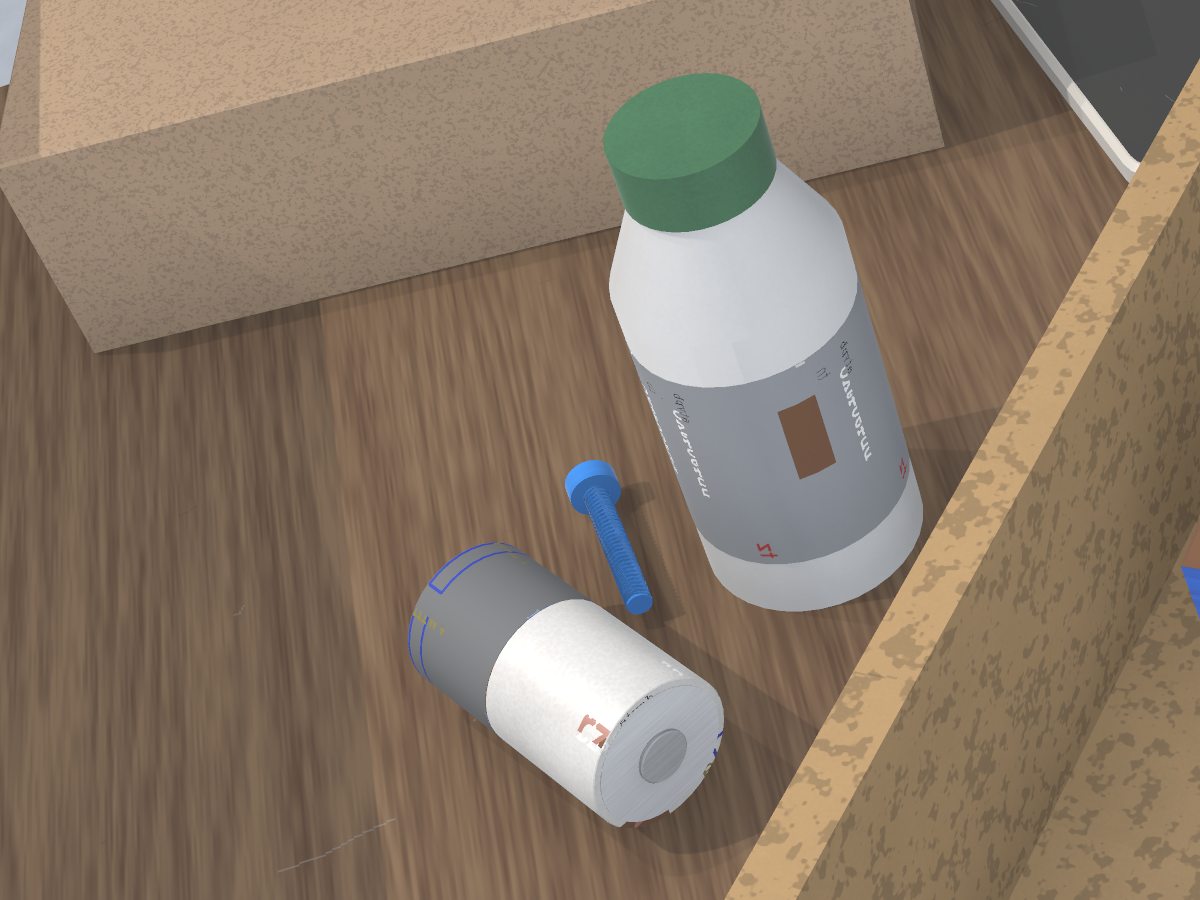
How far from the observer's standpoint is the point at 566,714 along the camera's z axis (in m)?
0.510

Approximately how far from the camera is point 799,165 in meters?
0.645

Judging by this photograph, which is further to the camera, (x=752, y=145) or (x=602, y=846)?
(x=602, y=846)

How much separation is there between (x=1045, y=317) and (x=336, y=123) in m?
0.172

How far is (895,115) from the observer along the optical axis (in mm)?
635

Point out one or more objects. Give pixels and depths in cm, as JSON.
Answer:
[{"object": "bolt", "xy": [599, 502], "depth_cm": 57.9}]

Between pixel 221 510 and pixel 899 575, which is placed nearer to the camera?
pixel 899 575

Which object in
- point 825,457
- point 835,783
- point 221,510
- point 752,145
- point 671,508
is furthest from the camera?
point 221,510

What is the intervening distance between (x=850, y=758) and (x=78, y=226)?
29.8cm

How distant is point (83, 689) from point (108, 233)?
0.394ft

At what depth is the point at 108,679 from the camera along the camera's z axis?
0.596 meters

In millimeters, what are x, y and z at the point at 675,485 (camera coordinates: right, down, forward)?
(17, 8, 588)

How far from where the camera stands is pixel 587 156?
2.101 feet

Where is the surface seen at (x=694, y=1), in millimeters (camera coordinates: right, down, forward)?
(22, -102, 611)

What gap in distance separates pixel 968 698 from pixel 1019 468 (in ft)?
0.133

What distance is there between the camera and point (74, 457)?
65.3 centimetres

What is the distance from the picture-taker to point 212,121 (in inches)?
24.79

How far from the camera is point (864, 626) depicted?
1.787 ft
